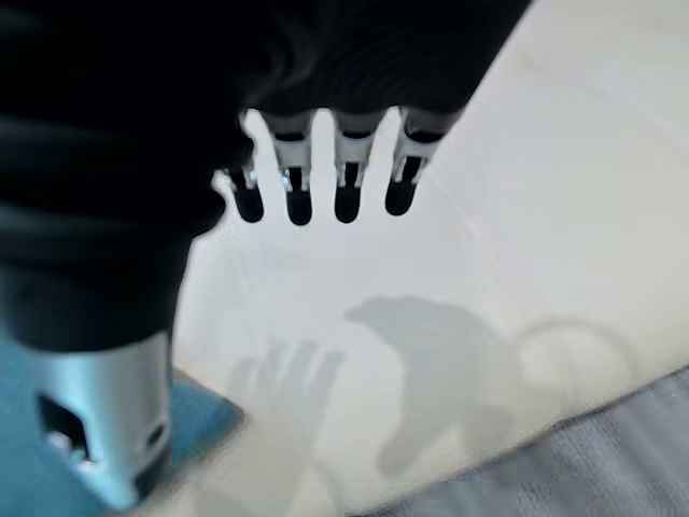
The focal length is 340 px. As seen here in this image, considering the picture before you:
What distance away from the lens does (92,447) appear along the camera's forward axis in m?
0.07

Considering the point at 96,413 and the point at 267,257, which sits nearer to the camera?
the point at 96,413

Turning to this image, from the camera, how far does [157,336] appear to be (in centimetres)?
6.4

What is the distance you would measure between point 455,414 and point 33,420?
24.3 cm

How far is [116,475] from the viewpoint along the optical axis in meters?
0.07

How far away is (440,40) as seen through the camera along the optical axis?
0.06 m

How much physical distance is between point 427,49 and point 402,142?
0.200 ft

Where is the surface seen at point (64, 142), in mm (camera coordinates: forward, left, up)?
(43, 33, 17)

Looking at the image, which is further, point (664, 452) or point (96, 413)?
point (664, 452)

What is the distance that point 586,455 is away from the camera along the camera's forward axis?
19.2cm

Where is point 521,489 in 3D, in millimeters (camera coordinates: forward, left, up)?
(188, -107, -119)

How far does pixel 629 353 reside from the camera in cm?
21.0

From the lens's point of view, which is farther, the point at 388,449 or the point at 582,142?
the point at 582,142

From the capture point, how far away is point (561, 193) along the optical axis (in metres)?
0.26

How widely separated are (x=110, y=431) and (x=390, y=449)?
0.17m

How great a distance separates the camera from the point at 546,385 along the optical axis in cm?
20.6

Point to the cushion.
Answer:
[204, 414]

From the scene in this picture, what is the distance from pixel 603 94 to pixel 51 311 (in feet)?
1.31
